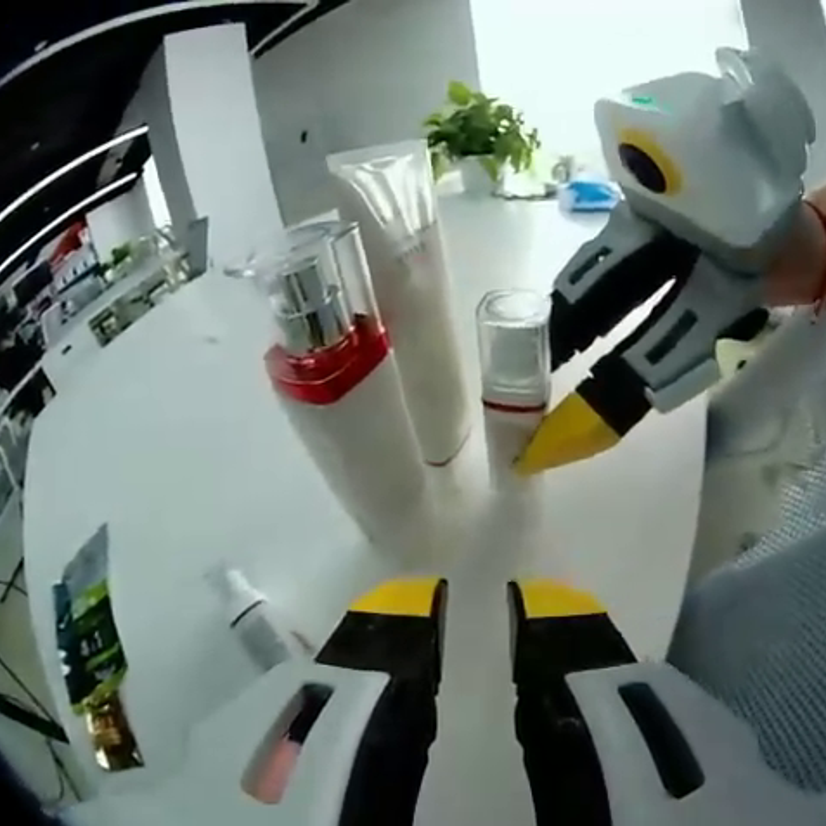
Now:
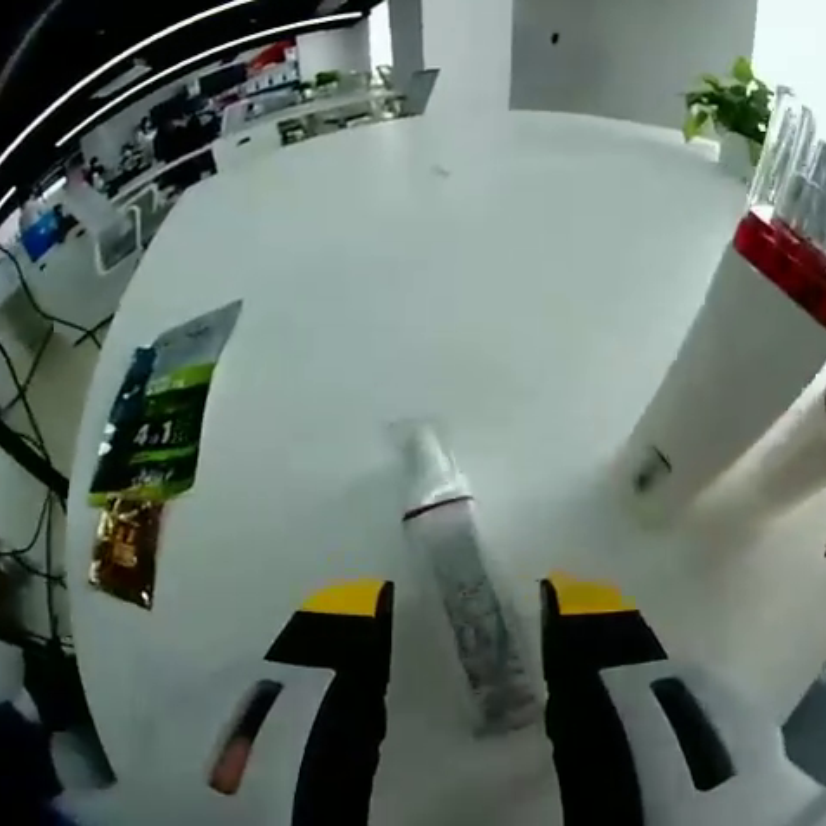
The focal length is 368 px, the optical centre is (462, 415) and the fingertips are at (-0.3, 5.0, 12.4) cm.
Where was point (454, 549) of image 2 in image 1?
[258, 635]
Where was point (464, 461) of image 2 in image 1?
[264, 577]
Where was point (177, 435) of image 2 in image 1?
[106, 639]
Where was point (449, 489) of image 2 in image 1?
[249, 600]
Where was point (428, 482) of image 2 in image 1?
[238, 601]
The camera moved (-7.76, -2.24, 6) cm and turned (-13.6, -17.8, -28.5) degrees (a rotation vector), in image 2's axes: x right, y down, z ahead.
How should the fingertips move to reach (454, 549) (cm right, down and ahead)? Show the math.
Same point in image 1: (258, 635)
Lens distortion: too large to triangulate
Depth ≈ 11.7 cm
Right of the camera ≈ -0.3 cm
Down from the camera ≈ 4.5 cm
Offset = (right, down, depth) − fingertips = (-0.3, 4.5, 11.7) − (-0.3, 5.0, 12.4) = (0.0, -0.5, -0.7) cm
Between the fingers? yes
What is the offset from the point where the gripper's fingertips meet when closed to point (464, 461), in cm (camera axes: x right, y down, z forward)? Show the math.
Same point in image 1: (264, 577)
Lens distortion: too large to triangulate
Depth ≈ 16.4 cm
Right of the camera = (x − centre x) × depth / focal length = (464 − 462) × 16.4 / 368 = 0.1 cm
Down from the camera = (y − centre y) × depth / focal length = (461 − 415) × 16.4 / 368 = 2.0 cm
Offset = (right, down, depth) − fingertips = (0.1, 2.0, 16.4) − (-0.3, 5.0, 12.4) = (0.4, -3.0, 4.0) cm
Between the fingers? no
